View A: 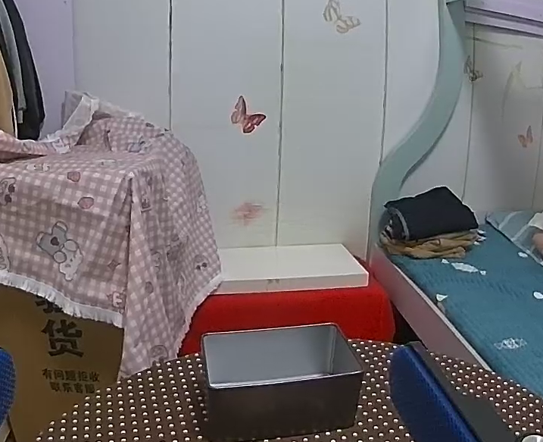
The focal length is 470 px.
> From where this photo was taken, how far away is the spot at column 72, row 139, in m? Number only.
1.41
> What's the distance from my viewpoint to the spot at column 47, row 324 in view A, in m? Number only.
1.01
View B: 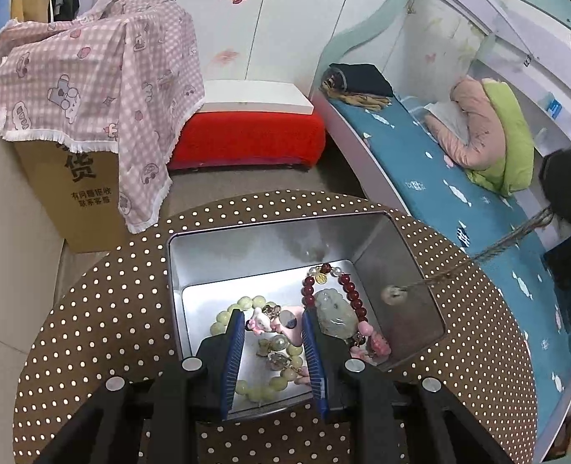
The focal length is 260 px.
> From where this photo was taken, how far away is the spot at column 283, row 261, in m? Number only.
0.19
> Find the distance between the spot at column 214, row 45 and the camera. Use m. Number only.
1.00
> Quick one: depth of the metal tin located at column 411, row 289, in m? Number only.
0.15
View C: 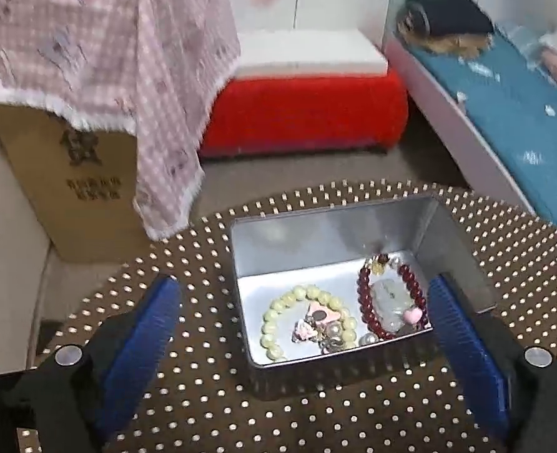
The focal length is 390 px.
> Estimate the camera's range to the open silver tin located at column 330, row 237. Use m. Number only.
0.27
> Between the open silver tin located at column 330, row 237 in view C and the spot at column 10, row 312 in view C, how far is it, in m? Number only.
0.93
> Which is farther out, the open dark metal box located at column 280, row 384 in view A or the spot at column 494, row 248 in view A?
spot at column 494, row 248 in view A
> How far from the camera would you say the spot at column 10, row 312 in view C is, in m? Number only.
0.80
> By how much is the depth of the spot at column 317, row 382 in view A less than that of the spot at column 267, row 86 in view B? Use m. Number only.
0.79
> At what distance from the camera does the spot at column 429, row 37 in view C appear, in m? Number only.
1.16
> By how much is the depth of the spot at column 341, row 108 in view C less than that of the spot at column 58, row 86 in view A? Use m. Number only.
0.19
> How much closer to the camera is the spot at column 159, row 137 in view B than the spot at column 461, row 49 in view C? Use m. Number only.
0.52
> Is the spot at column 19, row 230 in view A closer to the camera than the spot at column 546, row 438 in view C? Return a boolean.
false
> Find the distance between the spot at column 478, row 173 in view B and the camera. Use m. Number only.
1.07
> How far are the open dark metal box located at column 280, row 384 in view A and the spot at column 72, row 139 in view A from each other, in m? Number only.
1.28
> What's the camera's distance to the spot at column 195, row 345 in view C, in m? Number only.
0.25
